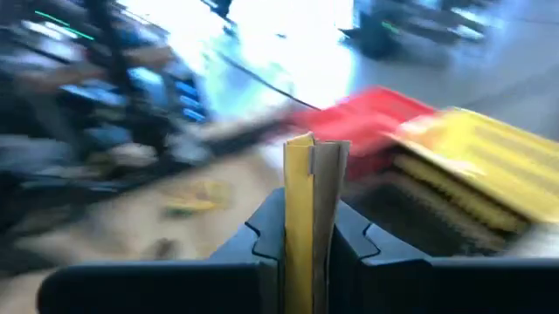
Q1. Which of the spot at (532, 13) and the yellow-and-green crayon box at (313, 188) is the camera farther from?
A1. the spot at (532, 13)

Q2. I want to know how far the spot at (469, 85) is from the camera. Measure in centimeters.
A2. 228.1 centimeters

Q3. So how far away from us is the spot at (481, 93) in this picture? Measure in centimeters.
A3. 216.6 centimeters

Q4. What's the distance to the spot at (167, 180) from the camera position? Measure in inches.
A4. 23.4 inches

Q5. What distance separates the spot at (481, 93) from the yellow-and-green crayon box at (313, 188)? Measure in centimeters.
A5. 265.7 centimeters

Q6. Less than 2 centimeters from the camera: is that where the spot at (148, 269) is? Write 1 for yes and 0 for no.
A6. 0

